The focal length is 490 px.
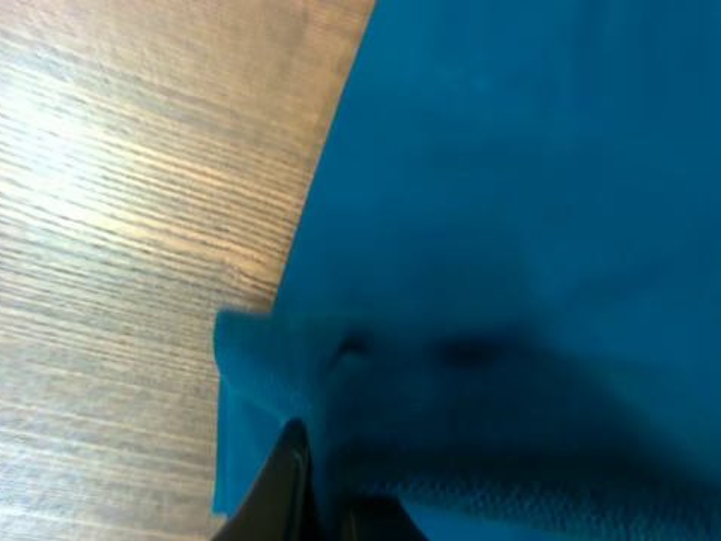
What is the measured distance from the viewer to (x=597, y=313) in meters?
0.201

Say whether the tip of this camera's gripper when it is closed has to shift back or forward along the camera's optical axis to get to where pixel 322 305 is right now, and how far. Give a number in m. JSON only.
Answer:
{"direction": "forward", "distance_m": 0.084}

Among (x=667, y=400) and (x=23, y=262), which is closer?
(x=23, y=262)

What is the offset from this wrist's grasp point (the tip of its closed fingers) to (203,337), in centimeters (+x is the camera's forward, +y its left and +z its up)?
(7.6, 4.9, 1.0)

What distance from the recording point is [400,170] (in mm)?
182

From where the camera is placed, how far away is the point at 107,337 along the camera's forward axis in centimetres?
16.4

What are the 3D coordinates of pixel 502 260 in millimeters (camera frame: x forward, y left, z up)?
(191, -54, 4)

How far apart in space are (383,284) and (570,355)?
0.269 ft

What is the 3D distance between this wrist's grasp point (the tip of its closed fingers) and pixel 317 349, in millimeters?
82

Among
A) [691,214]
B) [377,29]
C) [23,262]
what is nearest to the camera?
[23,262]

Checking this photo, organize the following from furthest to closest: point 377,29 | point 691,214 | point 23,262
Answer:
point 691,214 → point 377,29 → point 23,262

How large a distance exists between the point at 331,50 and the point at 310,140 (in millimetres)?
34

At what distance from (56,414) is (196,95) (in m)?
0.121

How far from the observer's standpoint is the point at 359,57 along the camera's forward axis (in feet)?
0.584

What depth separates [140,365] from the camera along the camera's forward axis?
0.167 m

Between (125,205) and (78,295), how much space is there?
0.035m

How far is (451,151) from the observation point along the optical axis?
0.606 ft

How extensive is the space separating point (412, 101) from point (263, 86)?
55 millimetres

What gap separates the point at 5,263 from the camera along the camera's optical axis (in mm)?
156

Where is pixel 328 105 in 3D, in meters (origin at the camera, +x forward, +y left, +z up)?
(0.178, 0.012, 0.060)

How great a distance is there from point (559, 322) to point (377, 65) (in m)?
0.121

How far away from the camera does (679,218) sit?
8.11 inches

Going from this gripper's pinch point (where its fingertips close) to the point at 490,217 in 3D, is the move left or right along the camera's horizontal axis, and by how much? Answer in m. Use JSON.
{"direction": "right", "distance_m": 0.057}

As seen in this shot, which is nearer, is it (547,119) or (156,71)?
(156,71)

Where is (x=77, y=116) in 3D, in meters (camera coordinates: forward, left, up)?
(0.159, 0.097, 0.053)

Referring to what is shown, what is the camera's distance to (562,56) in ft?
0.630

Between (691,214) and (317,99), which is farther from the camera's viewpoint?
(691,214)
